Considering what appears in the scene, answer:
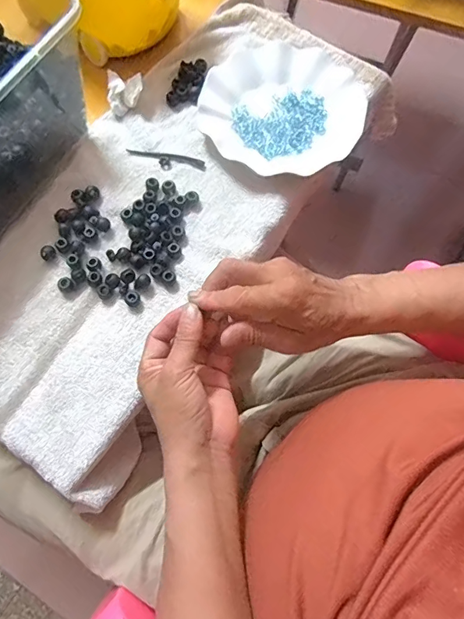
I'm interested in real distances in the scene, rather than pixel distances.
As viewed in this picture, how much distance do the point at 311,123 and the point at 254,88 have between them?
0.278ft

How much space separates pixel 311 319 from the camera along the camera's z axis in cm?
35.5

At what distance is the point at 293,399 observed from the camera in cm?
45.5

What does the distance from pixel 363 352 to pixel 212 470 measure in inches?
8.99

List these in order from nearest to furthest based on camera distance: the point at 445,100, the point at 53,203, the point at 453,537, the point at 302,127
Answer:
the point at 453,537 → the point at 53,203 → the point at 302,127 → the point at 445,100

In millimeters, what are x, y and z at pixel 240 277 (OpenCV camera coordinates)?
(7, -25, 360)

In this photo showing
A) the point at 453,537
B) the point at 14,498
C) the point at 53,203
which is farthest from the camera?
the point at 53,203

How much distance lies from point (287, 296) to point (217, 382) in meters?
0.104

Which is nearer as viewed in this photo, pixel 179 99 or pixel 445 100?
pixel 179 99

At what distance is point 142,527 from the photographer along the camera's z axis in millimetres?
400

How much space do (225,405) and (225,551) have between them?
114 millimetres

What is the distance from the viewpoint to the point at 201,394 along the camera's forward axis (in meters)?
0.339

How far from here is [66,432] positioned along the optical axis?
38.2 cm

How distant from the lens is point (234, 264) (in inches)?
14.31

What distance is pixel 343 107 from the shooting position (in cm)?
52.3

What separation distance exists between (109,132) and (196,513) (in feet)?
1.401

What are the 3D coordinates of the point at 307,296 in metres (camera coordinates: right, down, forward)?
(0.060, -0.010, 0.355)

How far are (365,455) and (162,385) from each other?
6.26 inches

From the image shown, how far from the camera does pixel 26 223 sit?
0.463 m

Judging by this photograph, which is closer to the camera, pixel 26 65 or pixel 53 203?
pixel 26 65

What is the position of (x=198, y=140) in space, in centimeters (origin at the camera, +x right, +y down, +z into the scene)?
(-4.0, -19.4, 51.6)

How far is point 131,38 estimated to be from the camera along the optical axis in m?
0.525

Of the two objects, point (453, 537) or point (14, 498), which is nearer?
point (453, 537)
